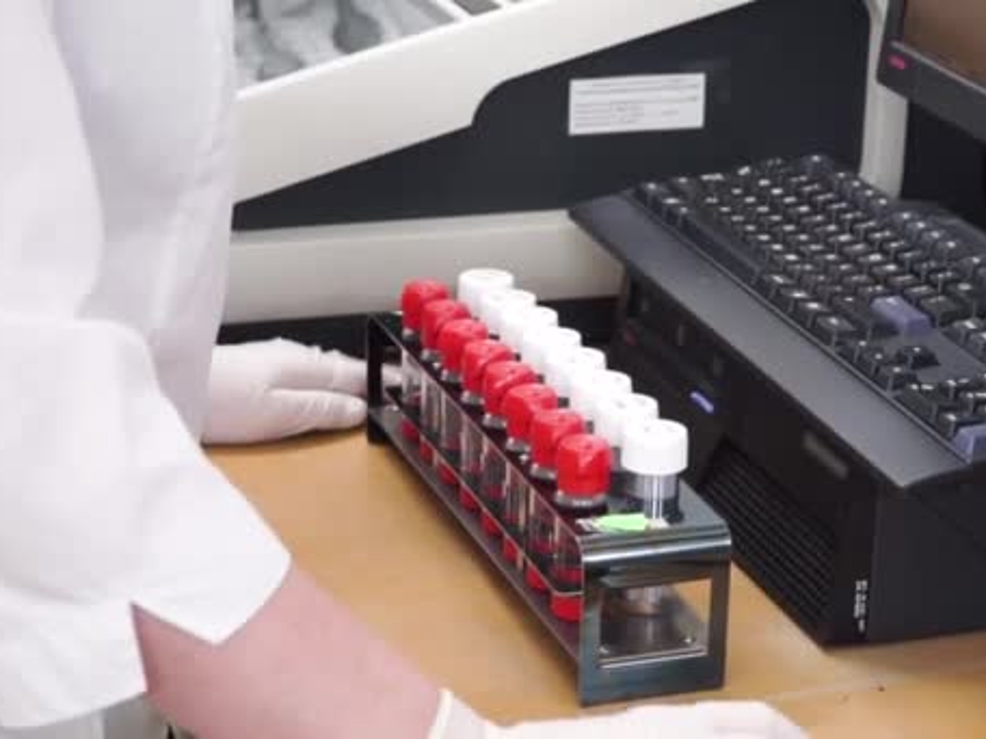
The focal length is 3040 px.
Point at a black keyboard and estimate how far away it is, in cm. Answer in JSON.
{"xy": [915, 307], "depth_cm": 179.5}
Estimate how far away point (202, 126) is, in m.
1.539
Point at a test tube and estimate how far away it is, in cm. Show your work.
Location: (651, 487)
Opposite edges: (645, 614), (656, 420)
Size in the image = √((656 − 645)² + (614 − 420)²) = 194 px
Physical size ≈ 10.7 cm
Depth = focal length × physical size ÷ size in the image = 3040 × 10.7 ÷ 194 = 167.7 cm
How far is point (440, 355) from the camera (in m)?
1.856
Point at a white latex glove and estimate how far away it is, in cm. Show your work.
Location: (282, 392)
Opposite edges: (208, 398), (366, 385)
Size in the image = √((366 − 208)² + (398 − 385)²) = 159 px
Physical size ≈ 10.1 cm
Depth = focal length × physical size ÷ size in the image = 3040 × 10.1 ÷ 159 = 193.1 cm
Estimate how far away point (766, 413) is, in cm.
176.7
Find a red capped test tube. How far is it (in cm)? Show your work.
Location: (576, 502)
Opposite edges: (561, 619), (587, 435)
Size in the image = √((587 − 561)² + (619 − 435)²) = 186 px
Physical size ≈ 10.2 cm
Depth = focal length × physical size ÷ size in the image = 3040 × 10.2 ÷ 186 = 166.7 cm
